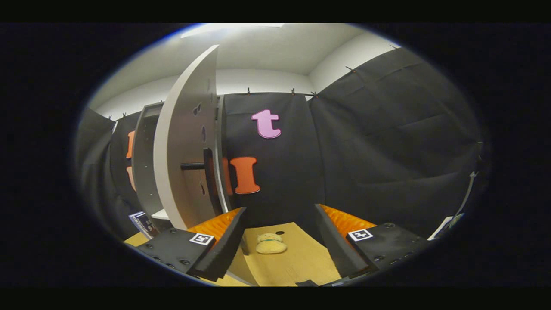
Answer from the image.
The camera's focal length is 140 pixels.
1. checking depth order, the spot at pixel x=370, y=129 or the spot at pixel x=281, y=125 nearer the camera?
spot at pixel x=370, y=129
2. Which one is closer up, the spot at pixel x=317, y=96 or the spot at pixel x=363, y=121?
spot at pixel x=363, y=121
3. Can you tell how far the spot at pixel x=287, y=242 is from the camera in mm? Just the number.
679
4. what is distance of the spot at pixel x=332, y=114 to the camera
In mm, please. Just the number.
1005
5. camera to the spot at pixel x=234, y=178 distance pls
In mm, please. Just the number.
892
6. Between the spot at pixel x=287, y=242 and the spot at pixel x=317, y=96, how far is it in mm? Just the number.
1306
